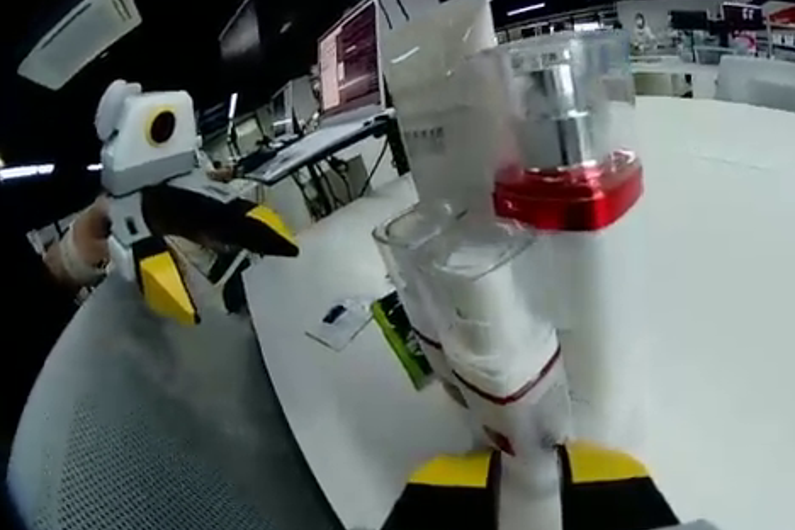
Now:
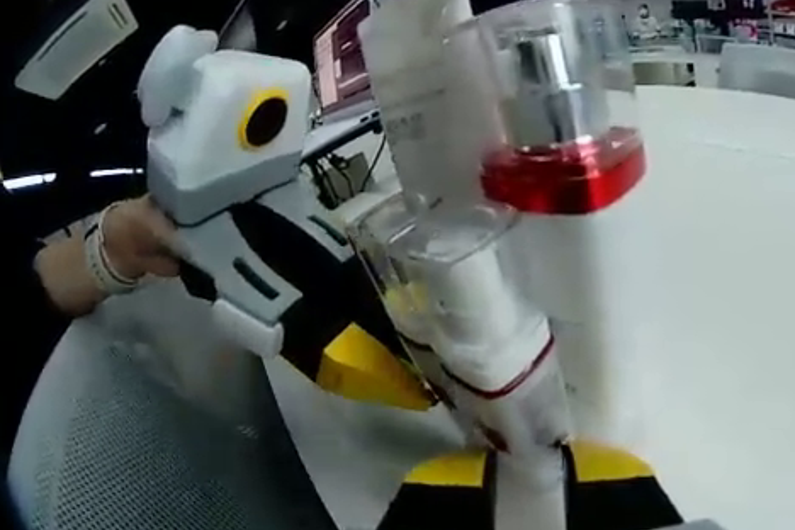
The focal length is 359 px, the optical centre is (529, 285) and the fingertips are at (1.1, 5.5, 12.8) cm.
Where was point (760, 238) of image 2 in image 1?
[755, 250]
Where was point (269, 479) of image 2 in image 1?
[271, 475]
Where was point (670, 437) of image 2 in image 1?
[667, 435]
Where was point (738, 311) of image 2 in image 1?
[732, 319]
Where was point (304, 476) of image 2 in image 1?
[307, 472]
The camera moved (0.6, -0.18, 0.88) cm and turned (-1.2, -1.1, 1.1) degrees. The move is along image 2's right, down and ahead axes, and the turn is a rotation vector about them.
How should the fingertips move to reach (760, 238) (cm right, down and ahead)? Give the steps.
Same point in image 1: (755, 250)
Lens distortion: too large to triangulate
Depth by eye ~ 24.3 cm
Right of the camera ~ 18.5 cm
Down from the camera ~ -3.8 cm
From the fingertips = (right, down, depth) - fingertips = (18.5, -3.8, 24.3) - (1.1, 5.5, 12.8) = (17.4, -9.3, 11.5) cm
Between the fingers? no
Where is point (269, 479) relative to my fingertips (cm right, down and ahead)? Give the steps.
Same point in image 1: (271, 475)
Lens distortion: too large to triangulate
Depth by eye ~ 16.0 cm
Right of the camera ~ -16.8 cm
Down from the camera ~ 12.6 cm
From the fingertips = (right, down, depth) - fingertips = (-16.8, 12.6, 16.0) - (1.1, 5.5, 12.8) = (-17.9, 7.1, 3.2) cm
Between the fingers? no
